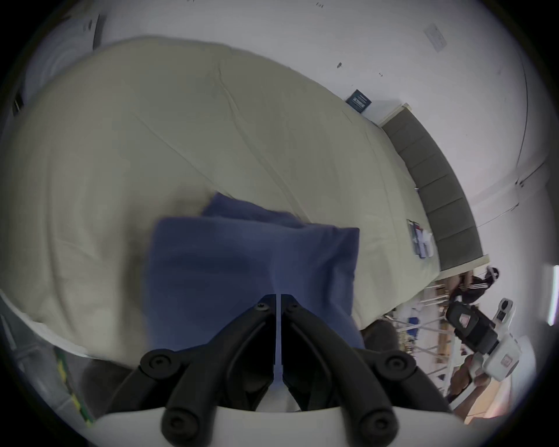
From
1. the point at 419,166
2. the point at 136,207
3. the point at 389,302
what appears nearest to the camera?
the point at 136,207

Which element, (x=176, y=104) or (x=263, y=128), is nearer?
(x=176, y=104)

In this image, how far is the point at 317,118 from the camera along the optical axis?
0.406 m

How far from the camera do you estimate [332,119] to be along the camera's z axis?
47.4cm

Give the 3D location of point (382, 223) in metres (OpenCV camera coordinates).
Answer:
(0.280, -0.002, 0.397)

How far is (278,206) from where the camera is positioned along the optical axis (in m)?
0.216

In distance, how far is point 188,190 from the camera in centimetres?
15.7

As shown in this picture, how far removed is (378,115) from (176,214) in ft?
5.015

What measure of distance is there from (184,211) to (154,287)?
82mm

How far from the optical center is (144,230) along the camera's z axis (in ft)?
0.396

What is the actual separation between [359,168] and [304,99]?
27.9 centimetres

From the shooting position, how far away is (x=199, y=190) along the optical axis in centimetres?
16.4

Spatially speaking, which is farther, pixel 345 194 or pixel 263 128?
pixel 345 194

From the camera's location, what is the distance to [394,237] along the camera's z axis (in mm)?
430

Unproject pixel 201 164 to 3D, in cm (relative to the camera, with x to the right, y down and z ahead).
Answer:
(-9.3, -7.1, 17.4)

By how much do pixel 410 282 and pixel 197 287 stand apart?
59.5 centimetres

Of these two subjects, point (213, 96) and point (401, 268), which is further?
point (401, 268)

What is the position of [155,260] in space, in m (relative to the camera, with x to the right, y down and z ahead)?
(-0.119, 0.034, 0.128)

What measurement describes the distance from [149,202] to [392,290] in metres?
0.497

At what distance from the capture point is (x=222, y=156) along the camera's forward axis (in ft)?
0.637

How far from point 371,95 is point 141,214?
1.436 meters

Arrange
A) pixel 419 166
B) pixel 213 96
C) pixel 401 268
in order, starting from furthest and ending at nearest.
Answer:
pixel 419 166
pixel 401 268
pixel 213 96

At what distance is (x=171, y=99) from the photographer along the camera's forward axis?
175 millimetres
